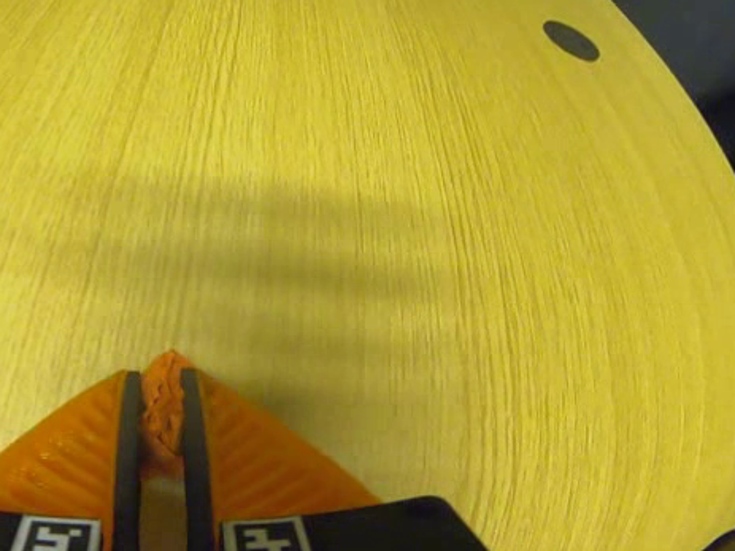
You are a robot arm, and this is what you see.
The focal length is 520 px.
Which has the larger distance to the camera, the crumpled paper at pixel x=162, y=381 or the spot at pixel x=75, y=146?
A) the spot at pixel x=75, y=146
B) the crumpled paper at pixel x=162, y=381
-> A
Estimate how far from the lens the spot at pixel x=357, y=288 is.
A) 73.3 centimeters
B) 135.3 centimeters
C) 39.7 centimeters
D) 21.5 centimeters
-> D
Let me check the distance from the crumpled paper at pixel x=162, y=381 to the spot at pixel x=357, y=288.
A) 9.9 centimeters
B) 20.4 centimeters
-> A
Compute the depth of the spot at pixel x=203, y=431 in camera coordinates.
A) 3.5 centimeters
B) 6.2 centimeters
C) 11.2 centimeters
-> C
